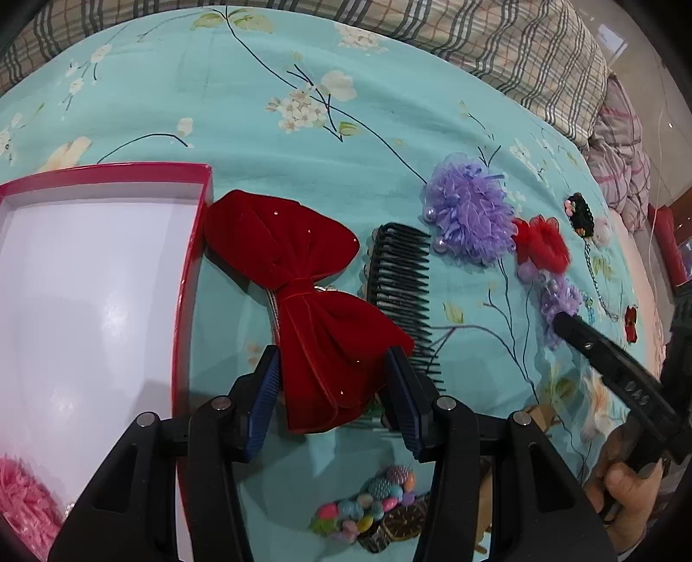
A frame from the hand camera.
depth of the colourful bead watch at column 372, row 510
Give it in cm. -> The colourful bead watch at column 372, row 510 sits about 11.1 centimeters away.
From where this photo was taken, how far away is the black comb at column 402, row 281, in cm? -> About 16.2 centimeters from the camera.
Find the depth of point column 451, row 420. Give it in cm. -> About 6.7 centimeters.
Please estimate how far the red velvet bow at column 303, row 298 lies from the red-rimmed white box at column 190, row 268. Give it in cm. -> roughly 5.3 centimeters
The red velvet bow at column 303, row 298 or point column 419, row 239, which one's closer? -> Closer: the red velvet bow at column 303, row 298
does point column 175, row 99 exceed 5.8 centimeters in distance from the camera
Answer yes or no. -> Yes
